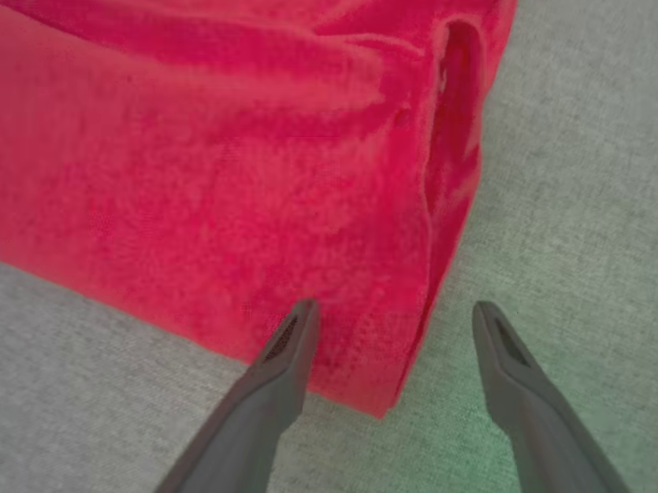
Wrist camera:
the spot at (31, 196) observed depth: 0.13 m.
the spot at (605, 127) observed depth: 0.12 m.
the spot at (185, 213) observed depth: 0.12 m.
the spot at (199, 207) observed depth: 0.12 m.
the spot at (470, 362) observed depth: 0.11 m.
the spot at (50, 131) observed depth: 0.13 m.
